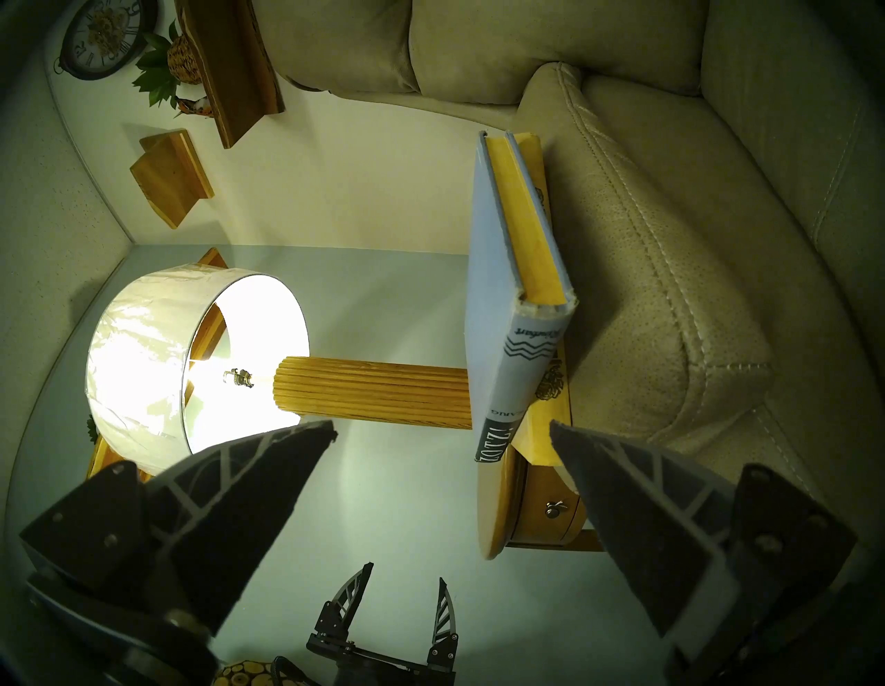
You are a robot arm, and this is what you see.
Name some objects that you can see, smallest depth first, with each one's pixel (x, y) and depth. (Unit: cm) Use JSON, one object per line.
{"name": "wooden side table", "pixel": [520, 503], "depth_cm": 43.0}
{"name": "table lamp", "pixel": [185, 360], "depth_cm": 48.8}
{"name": "green potted plant", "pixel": [171, 62], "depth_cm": 68.6}
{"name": "wooden wall shelf", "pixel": [240, 82], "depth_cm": 81.8}
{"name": "wooden wall shelf", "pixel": [170, 174], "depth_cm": 108.0}

